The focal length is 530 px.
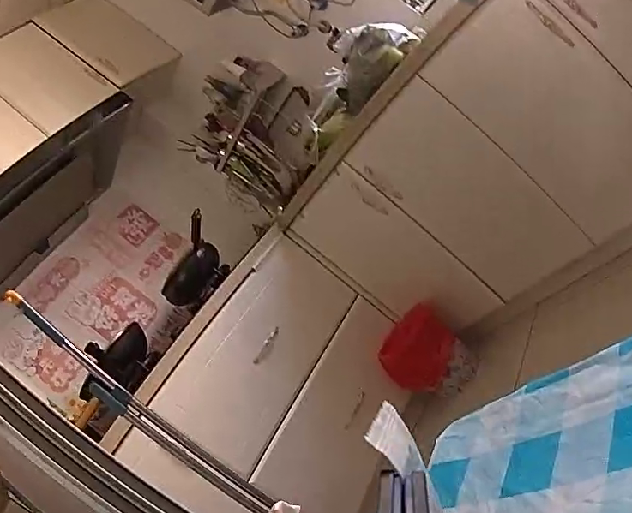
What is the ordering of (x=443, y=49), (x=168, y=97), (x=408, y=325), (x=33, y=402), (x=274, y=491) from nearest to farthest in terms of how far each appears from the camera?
1. (x=33, y=402)
2. (x=443, y=49)
3. (x=274, y=491)
4. (x=408, y=325)
5. (x=168, y=97)

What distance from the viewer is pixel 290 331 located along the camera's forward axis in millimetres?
1625

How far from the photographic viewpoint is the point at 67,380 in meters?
1.710

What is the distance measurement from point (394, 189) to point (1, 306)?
1.460 metres

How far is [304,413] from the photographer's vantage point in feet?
4.887

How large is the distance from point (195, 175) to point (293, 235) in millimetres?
800

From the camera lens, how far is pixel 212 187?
2.395m

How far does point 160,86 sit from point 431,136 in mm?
1417

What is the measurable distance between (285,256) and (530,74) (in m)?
0.967

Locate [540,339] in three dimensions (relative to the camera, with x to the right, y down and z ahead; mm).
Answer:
(620, 219, 1358)

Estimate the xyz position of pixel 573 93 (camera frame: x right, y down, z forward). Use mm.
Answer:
(572, -405, 1089)

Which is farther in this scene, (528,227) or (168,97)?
(168,97)

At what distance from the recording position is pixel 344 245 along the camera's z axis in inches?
67.92

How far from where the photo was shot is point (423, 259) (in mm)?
1611

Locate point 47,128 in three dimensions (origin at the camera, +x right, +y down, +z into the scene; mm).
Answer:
(-959, -489, 1677)

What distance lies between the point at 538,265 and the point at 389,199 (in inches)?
18.52

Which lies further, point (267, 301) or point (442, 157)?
point (267, 301)

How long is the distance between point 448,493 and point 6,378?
66.4cm

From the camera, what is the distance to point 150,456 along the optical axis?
1.198 metres

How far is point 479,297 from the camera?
1594mm

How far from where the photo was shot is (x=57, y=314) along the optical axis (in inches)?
71.02

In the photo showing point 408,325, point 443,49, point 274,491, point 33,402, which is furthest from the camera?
point 408,325

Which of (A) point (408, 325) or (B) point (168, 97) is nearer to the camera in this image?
(A) point (408, 325)
